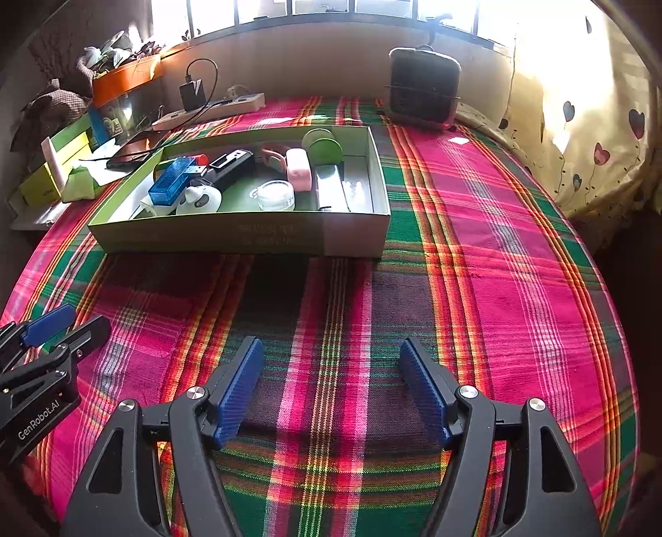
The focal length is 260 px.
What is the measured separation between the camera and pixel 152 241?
0.15 meters

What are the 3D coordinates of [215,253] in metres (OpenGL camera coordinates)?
(-0.078, 0.016, -0.163)

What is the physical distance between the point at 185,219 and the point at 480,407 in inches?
6.83

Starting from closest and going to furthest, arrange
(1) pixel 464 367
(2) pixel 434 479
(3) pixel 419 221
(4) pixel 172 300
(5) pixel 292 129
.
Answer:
(2) pixel 434 479, (1) pixel 464 367, (4) pixel 172 300, (3) pixel 419 221, (5) pixel 292 129

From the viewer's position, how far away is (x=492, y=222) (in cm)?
18.7

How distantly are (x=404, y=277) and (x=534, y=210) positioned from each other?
0.20 meters

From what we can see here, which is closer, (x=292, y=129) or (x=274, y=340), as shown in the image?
(x=274, y=340)

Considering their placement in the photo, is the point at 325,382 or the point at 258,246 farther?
the point at 258,246

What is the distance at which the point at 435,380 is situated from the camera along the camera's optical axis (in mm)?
79

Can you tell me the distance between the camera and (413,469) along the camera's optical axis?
85 mm

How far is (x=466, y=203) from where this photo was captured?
20.1 centimetres

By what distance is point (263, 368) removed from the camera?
0.377ft

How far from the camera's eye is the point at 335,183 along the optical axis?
7.57 inches

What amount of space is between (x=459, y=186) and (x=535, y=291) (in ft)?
0.43

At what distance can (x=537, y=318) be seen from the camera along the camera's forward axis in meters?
0.13

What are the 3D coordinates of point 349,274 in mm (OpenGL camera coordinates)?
(12, 2, -152)

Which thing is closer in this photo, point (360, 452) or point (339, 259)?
point (360, 452)

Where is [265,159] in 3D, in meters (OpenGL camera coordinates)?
(-0.064, 0.118, -0.229)

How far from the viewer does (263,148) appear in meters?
0.23

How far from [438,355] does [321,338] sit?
0.204ft

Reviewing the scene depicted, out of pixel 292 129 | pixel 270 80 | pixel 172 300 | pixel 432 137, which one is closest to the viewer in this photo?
pixel 172 300

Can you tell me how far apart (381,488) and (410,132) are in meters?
0.39

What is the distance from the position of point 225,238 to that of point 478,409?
15.7 cm
